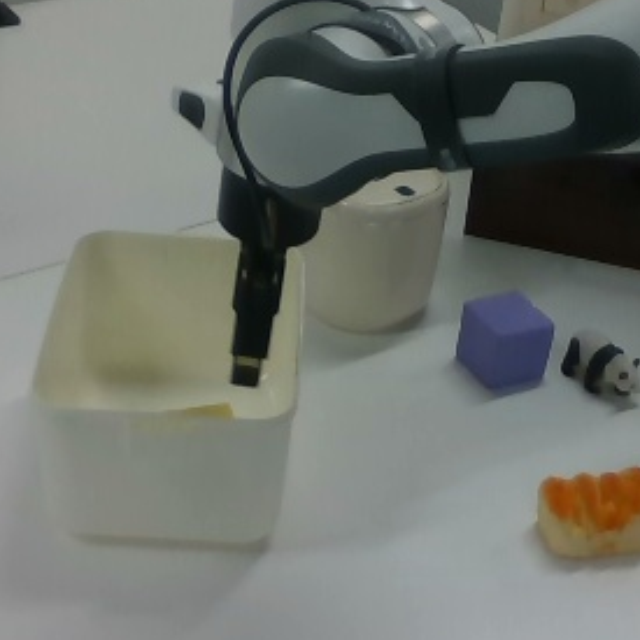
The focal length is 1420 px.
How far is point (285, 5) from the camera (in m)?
0.877
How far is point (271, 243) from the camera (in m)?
0.986
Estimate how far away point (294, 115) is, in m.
0.788
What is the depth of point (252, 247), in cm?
99.0
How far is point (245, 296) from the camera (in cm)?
97.5
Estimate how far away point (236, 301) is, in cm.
101.5
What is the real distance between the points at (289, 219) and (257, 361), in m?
0.113
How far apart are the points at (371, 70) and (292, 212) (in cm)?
22.0
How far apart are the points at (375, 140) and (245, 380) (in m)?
0.312
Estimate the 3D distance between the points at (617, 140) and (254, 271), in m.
0.354
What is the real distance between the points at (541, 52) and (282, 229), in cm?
31.3
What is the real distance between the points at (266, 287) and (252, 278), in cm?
2.7
